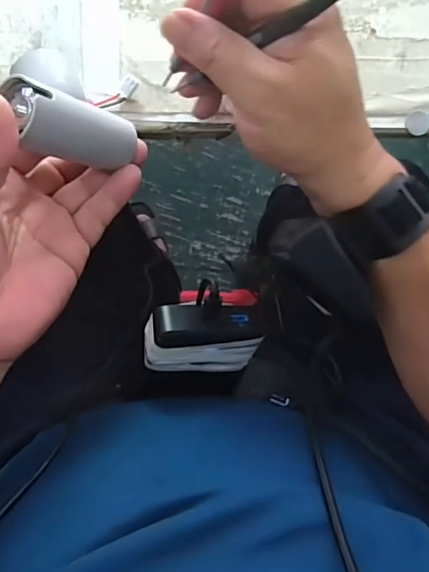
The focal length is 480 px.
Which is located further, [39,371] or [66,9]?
[39,371]

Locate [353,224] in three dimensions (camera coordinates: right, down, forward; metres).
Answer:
(0.080, -0.037, 0.270)

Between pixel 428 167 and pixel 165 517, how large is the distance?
107.7cm

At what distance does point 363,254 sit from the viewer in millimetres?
278

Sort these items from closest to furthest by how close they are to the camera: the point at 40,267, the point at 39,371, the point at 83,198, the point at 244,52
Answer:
1. the point at 244,52
2. the point at 40,267
3. the point at 83,198
4. the point at 39,371

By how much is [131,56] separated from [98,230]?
118 millimetres

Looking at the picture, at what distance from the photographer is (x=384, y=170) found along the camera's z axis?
0.252 m

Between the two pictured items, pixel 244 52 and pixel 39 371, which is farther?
pixel 39 371

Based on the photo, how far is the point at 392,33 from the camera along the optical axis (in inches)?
12.52

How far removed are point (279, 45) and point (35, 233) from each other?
16.5 cm

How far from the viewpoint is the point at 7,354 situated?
0.250 meters

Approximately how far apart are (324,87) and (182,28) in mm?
77

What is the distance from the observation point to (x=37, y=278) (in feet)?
0.845

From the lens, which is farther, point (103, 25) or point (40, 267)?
point (103, 25)

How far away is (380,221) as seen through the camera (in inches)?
10.20

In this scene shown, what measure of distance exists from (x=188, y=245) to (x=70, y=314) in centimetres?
68.2

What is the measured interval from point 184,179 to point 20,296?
0.837 m

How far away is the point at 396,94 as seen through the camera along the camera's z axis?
0.320m

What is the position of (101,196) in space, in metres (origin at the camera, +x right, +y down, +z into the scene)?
(-0.066, -0.054, 0.283)

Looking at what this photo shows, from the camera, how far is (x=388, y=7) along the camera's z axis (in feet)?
1.042

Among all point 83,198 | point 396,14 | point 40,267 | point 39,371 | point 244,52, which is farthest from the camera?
point 39,371

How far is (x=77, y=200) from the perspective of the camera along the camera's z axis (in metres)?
0.288

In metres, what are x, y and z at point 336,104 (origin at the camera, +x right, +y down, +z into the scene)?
(0.061, -0.092, 0.229)
